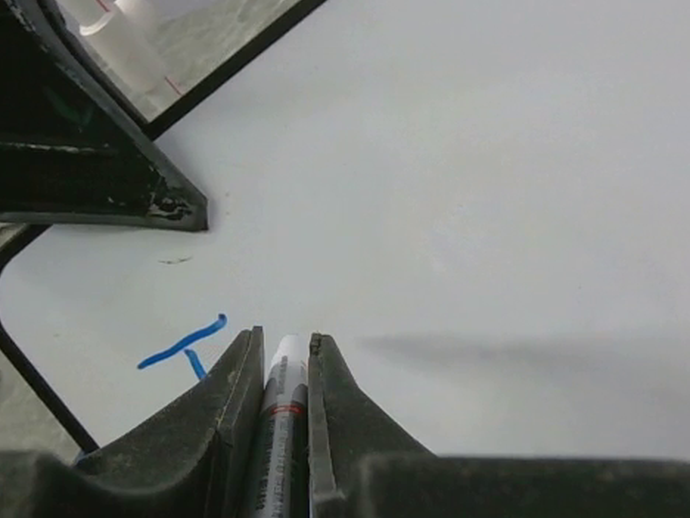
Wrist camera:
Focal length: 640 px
Q: Which is farther from the spot the photo was taken from, pixel column 273, row 514 or pixel column 631, row 42?
A) pixel column 273, row 514
B) pixel column 631, row 42
A: B
Q: Guess how far pixel column 416, row 412 is from the lens.
A) 213 millimeters
B) 367 millimeters
A: A
Q: quick q: pixel column 276, row 170 under 420 millimeters from the cam?
A) No
B) Yes
A: B
